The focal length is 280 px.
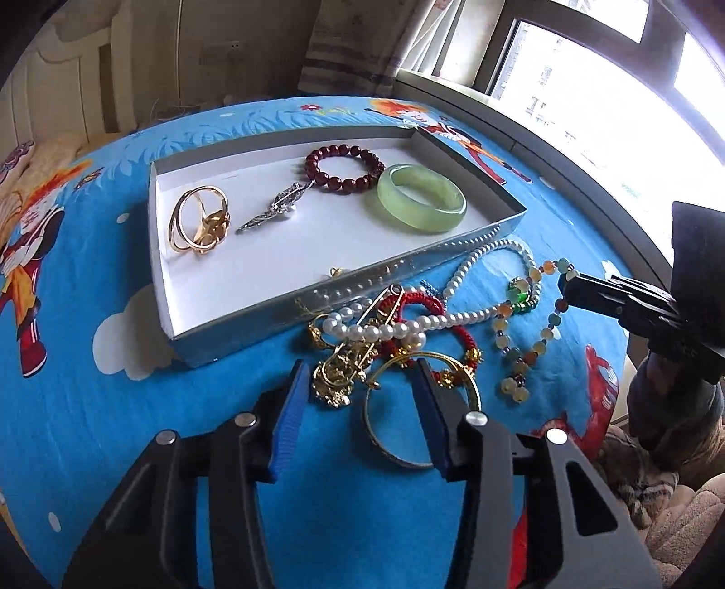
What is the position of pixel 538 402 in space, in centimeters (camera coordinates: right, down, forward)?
(11.3, 6.7, 14.4)

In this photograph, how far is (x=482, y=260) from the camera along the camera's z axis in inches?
8.30

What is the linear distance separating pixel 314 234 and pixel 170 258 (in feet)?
0.32

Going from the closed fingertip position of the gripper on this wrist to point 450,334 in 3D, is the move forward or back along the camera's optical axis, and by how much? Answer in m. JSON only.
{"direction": "forward", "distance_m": 0.030}

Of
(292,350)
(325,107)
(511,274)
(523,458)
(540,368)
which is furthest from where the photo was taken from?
(325,107)

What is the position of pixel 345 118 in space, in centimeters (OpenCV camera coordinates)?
(-2.3, -26.2, 34.6)

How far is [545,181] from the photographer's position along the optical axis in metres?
0.41

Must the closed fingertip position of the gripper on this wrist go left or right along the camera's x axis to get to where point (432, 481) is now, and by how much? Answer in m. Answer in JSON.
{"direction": "right", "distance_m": 0.034}

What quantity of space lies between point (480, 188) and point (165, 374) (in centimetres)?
30.7

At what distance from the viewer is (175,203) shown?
0.17 meters

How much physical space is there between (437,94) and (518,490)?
751 mm

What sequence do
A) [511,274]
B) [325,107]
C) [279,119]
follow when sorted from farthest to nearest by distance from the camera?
[325,107]
[279,119]
[511,274]

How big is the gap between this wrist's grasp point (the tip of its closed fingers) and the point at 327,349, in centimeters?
2.1

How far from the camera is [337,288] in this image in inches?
5.24

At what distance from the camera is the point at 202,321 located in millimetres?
129

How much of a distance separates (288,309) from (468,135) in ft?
1.65

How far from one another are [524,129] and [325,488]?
63.3 cm

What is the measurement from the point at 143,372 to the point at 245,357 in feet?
0.19

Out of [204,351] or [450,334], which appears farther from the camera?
[450,334]

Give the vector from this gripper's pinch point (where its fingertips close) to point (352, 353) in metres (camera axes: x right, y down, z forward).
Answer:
(-0.004, -0.008, 0.003)

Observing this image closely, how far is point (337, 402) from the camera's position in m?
0.12

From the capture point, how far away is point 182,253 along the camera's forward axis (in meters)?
0.15

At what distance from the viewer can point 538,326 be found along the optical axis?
183 millimetres

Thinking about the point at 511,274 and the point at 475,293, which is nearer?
the point at 475,293

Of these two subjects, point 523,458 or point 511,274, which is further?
point 511,274

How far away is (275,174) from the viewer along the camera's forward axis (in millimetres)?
216

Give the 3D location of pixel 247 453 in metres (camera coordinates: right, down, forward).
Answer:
(-0.032, 0.043, 0.065)
